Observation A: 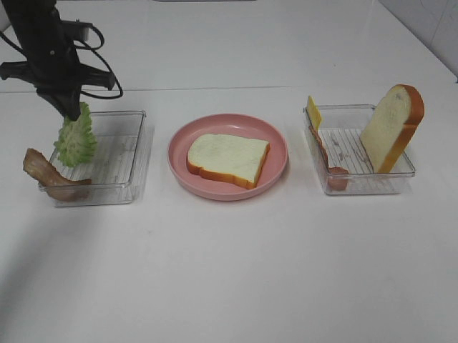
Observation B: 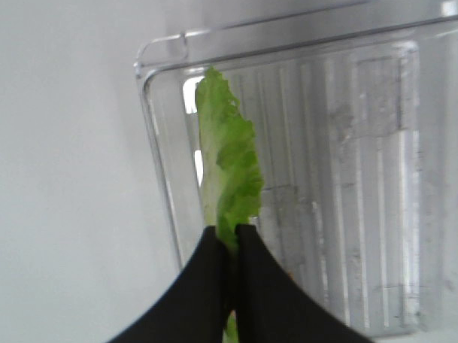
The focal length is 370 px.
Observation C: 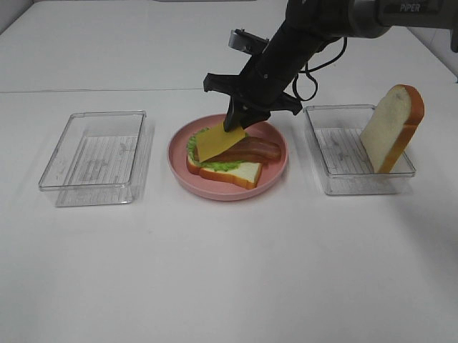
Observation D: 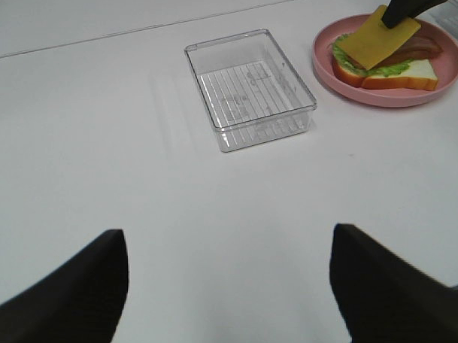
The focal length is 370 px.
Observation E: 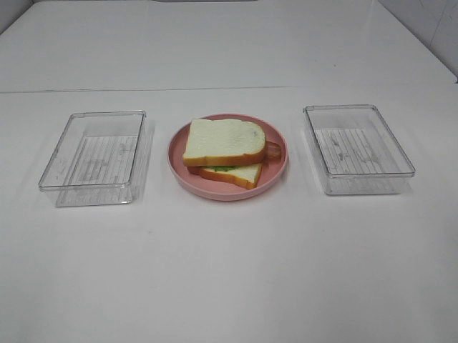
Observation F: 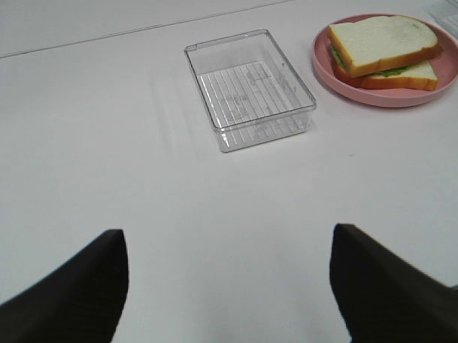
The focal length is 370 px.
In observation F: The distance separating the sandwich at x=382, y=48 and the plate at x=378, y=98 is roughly 77 mm.
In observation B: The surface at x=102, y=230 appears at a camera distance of 218 mm.
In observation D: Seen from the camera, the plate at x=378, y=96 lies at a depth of 492 mm.
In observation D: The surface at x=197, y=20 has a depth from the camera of 685 mm.
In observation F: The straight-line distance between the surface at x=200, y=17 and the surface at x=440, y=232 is 538 mm.
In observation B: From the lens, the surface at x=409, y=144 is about 195 mm away.
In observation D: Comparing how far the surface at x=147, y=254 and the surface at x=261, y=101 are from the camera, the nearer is the surface at x=147, y=254.
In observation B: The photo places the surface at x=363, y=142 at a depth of 196 mm.
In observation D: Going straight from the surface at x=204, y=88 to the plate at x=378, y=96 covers 247 mm.
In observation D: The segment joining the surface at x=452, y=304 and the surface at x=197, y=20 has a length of 691 mm.
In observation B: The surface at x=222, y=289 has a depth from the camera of 100 mm.
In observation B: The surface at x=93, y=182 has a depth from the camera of 210 mm.
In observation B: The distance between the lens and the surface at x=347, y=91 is 188 mm.
